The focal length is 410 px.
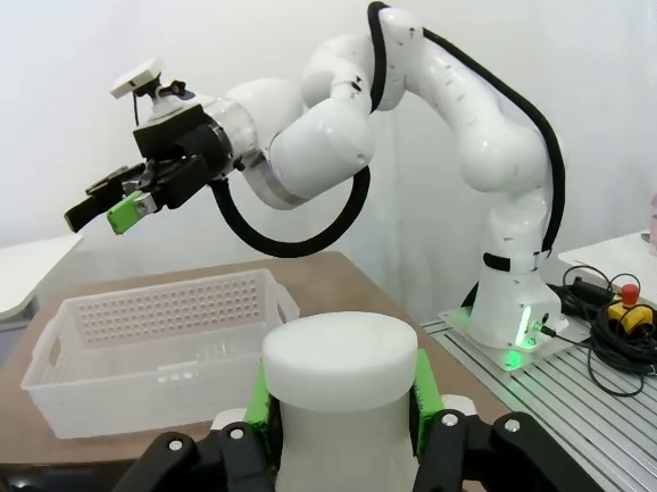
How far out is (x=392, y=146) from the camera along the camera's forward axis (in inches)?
57.76

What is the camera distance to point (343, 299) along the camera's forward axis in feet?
2.05

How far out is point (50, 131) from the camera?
1.09 metres

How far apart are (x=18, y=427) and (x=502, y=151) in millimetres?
732

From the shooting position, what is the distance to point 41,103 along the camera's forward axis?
3.450ft

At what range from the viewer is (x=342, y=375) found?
110mm

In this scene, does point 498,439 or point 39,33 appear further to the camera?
point 39,33

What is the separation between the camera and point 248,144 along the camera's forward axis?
18.33 inches

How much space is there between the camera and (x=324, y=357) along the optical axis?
4.60 inches

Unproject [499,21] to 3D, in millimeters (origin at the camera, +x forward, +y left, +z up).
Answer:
(1344, -663, 882)

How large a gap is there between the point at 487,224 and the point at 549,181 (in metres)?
0.14

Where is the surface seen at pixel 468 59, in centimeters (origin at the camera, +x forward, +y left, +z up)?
(67.0, -25.5, 34.2)

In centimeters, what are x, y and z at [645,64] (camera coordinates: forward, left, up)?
(156.7, -168.2, 99.0)

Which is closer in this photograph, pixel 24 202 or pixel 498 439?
pixel 498 439

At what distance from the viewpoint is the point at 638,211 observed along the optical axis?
177.3 cm

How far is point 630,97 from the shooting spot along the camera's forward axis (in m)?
1.59

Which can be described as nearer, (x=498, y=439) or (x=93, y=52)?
(x=498, y=439)

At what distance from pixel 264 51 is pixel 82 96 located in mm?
610

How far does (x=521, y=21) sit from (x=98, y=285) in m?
1.69

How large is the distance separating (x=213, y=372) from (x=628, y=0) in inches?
96.63

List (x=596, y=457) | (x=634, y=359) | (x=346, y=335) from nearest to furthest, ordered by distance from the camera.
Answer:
(x=346, y=335)
(x=596, y=457)
(x=634, y=359)

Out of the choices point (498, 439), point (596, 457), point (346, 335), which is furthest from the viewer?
point (596, 457)

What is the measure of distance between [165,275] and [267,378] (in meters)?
0.67
